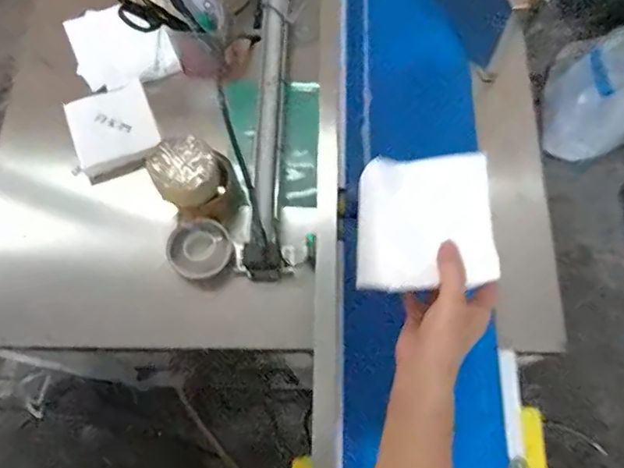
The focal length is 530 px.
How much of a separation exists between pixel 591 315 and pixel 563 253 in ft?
0.653

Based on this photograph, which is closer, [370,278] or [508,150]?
[370,278]

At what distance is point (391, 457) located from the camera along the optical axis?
17.50 inches

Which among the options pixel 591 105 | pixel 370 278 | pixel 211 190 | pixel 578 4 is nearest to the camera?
pixel 370 278

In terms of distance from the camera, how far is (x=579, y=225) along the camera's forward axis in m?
1.529

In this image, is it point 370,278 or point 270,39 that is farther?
point 270,39

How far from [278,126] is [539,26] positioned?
1.370 metres

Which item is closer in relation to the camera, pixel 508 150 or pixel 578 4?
pixel 508 150

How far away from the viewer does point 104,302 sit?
1.791 metres

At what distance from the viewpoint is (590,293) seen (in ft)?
4.933

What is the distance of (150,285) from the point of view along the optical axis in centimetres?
179.3

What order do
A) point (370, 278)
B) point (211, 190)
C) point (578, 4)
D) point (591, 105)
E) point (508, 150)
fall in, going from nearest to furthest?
point (370, 278) < point (211, 190) < point (508, 150) < point (591, 105) < point (578, 4)

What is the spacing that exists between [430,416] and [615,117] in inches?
50.70

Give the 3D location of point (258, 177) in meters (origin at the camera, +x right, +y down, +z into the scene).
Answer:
(-0.073, -0.077, 0.726)

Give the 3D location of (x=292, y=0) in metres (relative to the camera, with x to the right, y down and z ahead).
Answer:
(-0.031, -0.364, 0.825)

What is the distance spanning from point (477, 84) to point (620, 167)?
35.24 inches

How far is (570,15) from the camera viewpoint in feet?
5.458

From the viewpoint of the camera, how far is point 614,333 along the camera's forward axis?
4.719 ft

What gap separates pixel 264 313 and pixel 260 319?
0.025 metres

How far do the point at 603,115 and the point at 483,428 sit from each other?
1.118 meters

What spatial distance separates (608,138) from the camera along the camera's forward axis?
143.3 cm

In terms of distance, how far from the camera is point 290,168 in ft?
2.395

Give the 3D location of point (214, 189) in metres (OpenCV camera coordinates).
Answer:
(-0.127, -0.058, 0.698)
